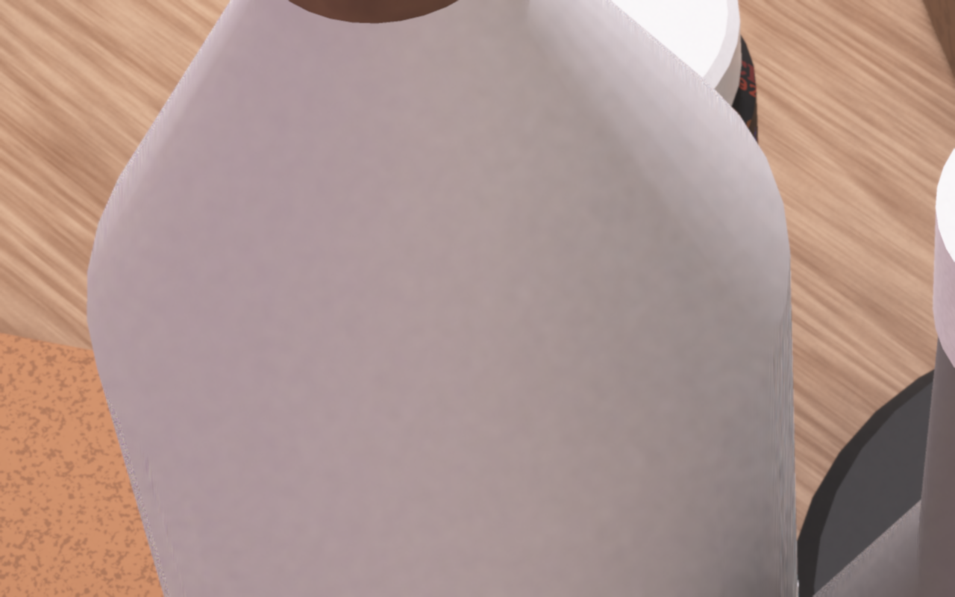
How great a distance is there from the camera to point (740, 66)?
0.607m

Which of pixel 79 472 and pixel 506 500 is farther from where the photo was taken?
pixel 79 472

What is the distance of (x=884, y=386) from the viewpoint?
70.7cm

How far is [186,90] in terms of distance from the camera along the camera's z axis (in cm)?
41.9

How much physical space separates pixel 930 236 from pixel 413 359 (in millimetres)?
340

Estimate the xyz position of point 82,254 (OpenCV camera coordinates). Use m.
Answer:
(-0.083, -0.009, 0.744)

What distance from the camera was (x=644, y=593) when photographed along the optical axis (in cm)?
43.5

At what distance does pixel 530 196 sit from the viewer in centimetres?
39.9

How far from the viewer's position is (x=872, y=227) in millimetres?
731

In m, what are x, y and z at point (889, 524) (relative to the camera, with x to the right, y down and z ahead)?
(0.077, 0.043, 0.666)

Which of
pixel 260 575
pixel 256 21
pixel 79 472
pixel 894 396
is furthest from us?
pixel 894 396

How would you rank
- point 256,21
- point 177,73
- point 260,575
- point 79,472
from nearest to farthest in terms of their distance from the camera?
point 256,21, point 260,575, point 79,472, point 177,73

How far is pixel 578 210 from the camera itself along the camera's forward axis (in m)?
0.404

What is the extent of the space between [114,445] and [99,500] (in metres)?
0.012

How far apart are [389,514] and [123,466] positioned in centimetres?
22.6

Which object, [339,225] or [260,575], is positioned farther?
[260,575]

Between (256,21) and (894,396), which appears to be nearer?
(256,21)

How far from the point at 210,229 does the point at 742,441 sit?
2.81 inches

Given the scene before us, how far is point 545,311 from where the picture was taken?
405mm

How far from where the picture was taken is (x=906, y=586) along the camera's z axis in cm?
40.6

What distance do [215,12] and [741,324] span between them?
1.225 feet

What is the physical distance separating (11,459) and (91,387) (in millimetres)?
20

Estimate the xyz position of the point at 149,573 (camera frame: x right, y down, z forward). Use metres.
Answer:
(-0.057, 0.048, 0.619)
